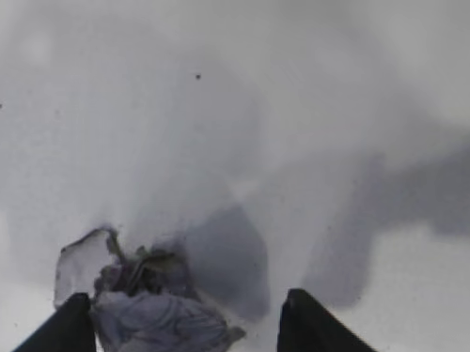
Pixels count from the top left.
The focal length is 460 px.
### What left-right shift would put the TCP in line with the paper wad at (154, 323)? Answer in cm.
0.7 centimetres left

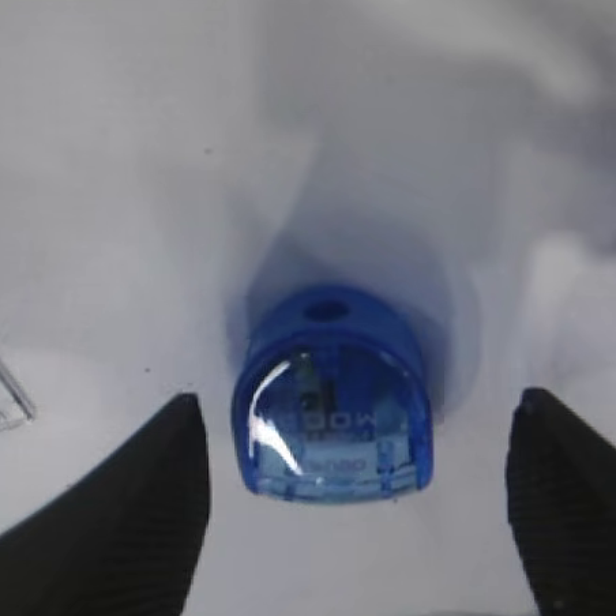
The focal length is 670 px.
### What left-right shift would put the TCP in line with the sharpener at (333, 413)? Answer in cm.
0.4 centimetres left

